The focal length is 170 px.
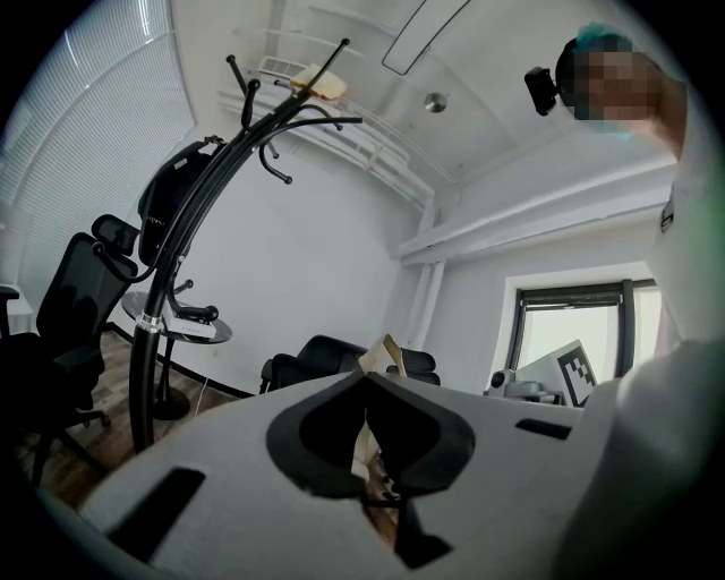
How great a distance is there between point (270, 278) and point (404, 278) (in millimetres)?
1515

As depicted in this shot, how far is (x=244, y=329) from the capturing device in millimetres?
1381

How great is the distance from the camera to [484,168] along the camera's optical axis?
5.029 ft

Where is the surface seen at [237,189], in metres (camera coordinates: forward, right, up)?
(1.423, -1.327, 1.048)

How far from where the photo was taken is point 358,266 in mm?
1864

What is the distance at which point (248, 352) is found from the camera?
1.377 meters

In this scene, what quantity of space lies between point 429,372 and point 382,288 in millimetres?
1048

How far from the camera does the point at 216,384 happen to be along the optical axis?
1222 mm

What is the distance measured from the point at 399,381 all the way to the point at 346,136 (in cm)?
213.2

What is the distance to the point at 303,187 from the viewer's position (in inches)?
67.18

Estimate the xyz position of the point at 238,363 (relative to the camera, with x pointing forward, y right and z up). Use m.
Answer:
(1.332, -1.172, -0.704)

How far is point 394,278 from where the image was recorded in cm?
203.4

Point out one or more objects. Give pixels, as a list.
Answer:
- coat stand (153, 327)

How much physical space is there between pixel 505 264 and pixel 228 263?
8.178 feet

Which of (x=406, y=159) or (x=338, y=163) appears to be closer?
(x=406, y=159)

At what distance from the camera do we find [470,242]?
4.118ft

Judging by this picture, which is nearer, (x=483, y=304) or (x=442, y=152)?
(x=483, y=304)

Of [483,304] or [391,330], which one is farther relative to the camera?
[391,330]
